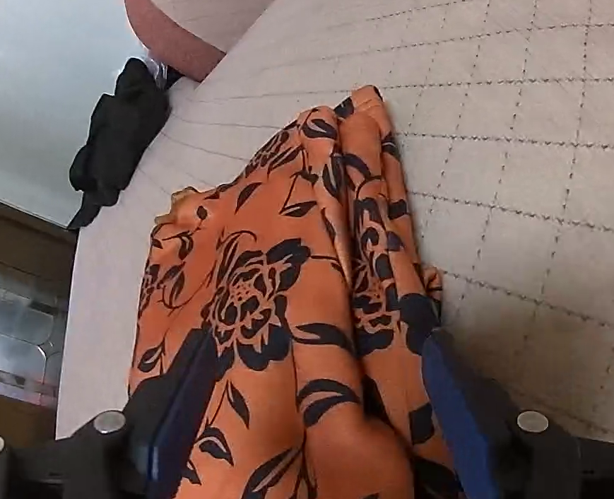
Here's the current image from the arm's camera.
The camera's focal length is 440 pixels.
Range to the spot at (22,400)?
89cm.
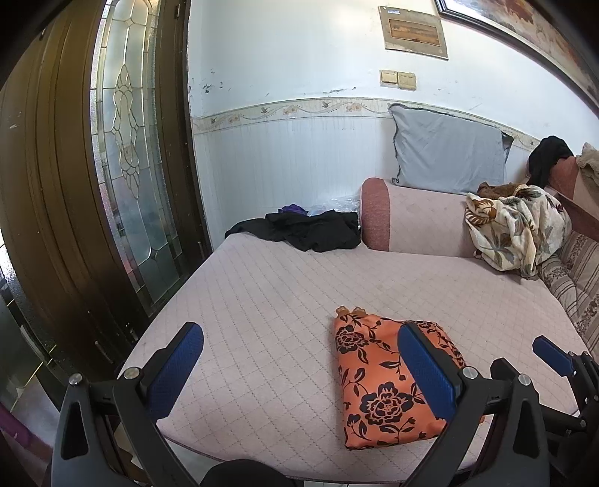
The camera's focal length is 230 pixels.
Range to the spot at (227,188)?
114cm.
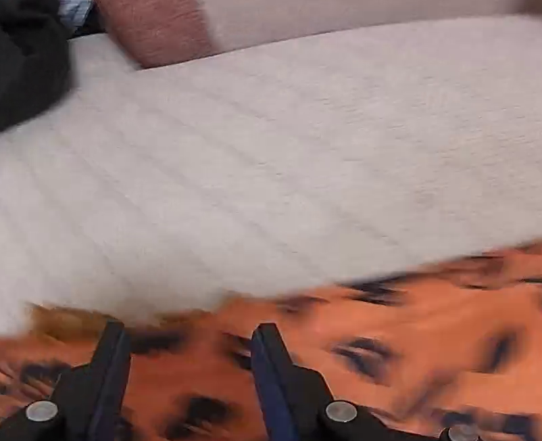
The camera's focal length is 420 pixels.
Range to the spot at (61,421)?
7cm.
